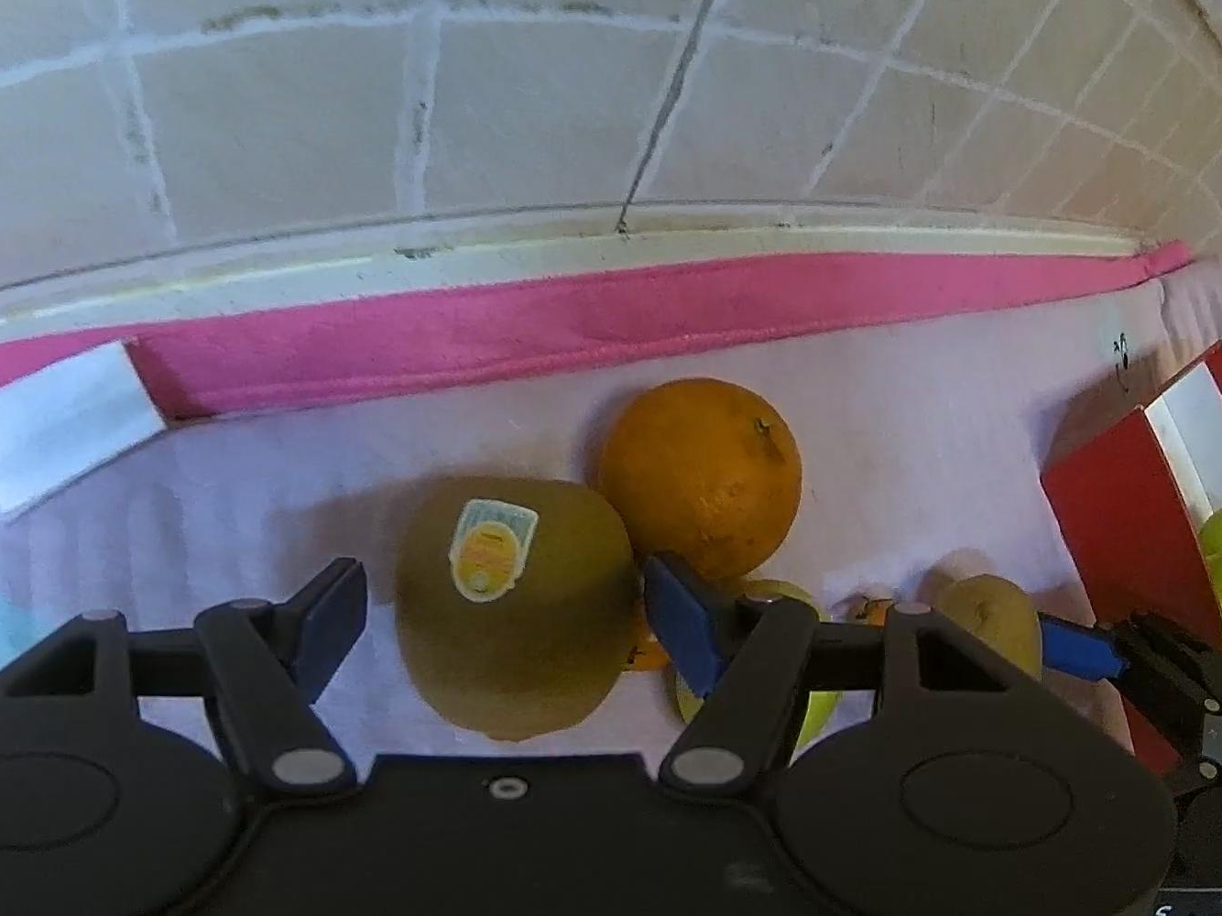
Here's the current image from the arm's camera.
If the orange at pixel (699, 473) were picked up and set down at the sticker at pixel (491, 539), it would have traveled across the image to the left.
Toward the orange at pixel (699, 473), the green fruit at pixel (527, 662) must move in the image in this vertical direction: up.
